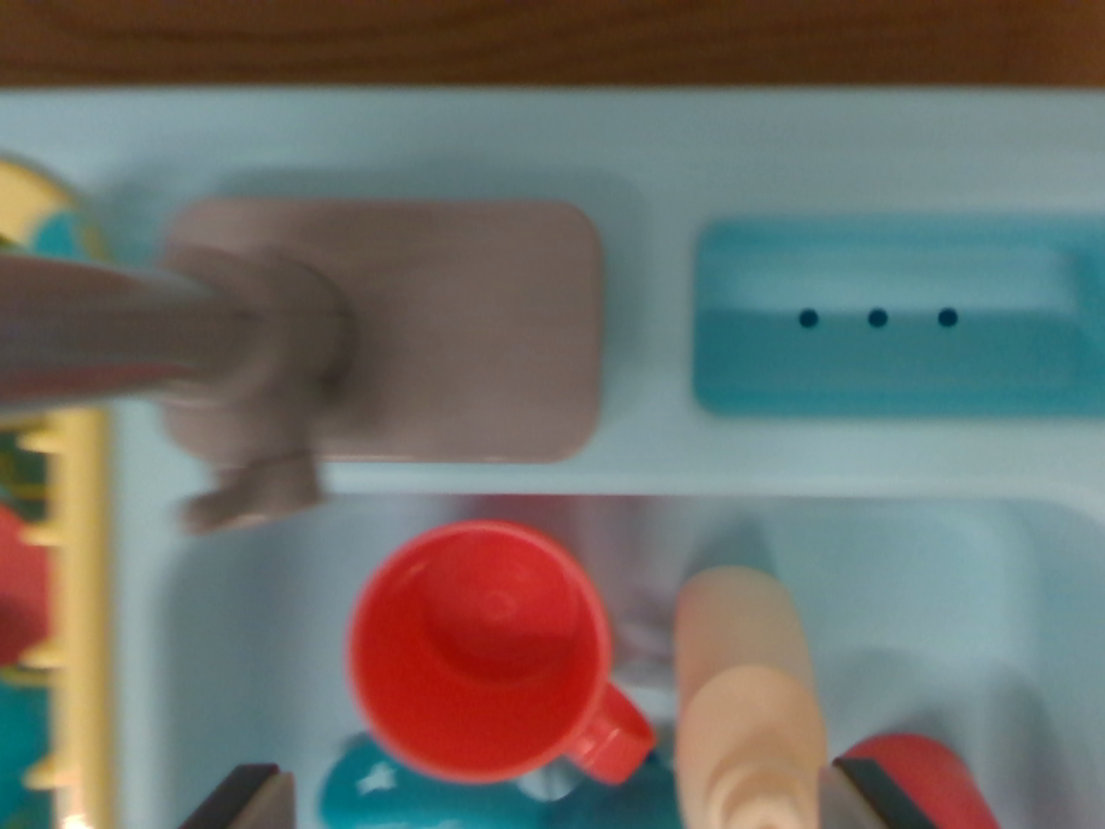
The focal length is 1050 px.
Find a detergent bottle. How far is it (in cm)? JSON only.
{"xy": [746, 698], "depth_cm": 19.8}
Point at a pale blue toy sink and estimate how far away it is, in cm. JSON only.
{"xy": [969, 588], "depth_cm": 27.1}
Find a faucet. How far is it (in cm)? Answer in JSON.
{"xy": [121, 329], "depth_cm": 12.2}
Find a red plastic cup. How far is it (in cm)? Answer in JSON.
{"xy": [480, 648], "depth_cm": 27.4}
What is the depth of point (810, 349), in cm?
25.0
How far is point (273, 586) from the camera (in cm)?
26.7
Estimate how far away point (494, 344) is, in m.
0.194
